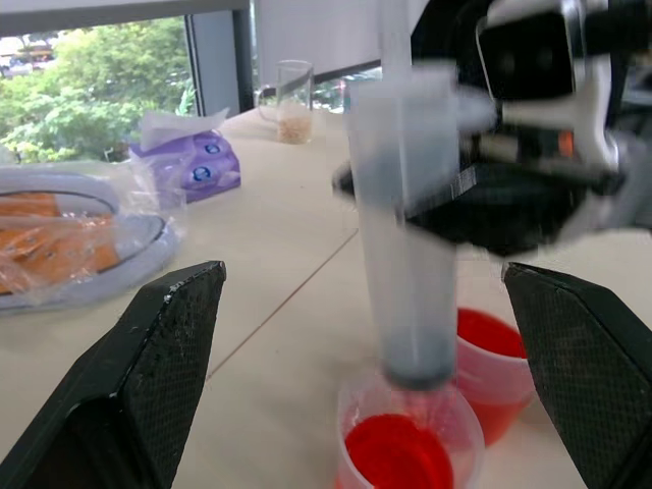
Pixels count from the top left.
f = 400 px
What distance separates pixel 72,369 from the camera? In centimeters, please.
6.1 centimeters, roughly.

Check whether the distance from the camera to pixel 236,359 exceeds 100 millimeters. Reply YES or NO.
YES.

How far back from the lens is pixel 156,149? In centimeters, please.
Pixel 156,149 sits about 45.8 centimeters away.

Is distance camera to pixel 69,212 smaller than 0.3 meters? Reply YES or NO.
NO.

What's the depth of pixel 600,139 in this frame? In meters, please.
That's 0.165 meters.

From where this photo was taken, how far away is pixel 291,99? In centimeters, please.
64.4 centimeters from the camera.

